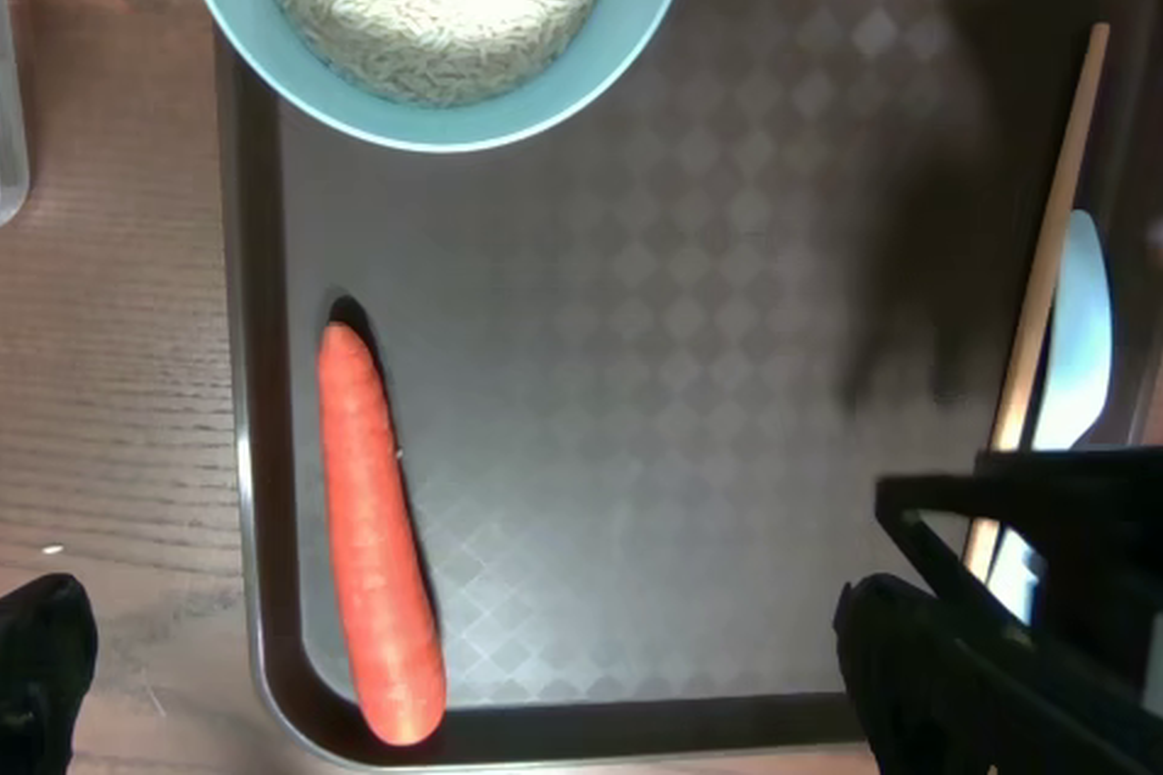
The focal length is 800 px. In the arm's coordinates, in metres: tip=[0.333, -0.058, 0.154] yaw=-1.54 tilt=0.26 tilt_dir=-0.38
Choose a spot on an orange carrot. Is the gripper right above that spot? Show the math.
Orange carrot: at (381, 595)
Where the gripper would land: (415, 332)
Gap right in the picture ≈ -0.012 m
Gap up in the picture ≈ -0.079 m
Picture right, in the arm's axes = (cos(yaw), sin(yaw)) = (cos(-1.54), sin(-1.54)) = (0.031, -1.000)
Picture up, in the arm's axes = (-sin(yaw), cos(yaw)) = (1.000, 0.031)
Move = gap right · picture right + gap up · picture up = -0.012 · (0.031, -1.000) + (-0.079) · (1.000, 0.031) = (-0.079, 0.010) m
Target = tip + move = (0.333, -0.058) + (-0.079, 0.010) = (0.254, -0.048) m
Length of the move = √((-0.079)² + 0.010²) = 0.080 m
Lined up (within 0.02 m)? 0.080 ≥ 0.02, so no
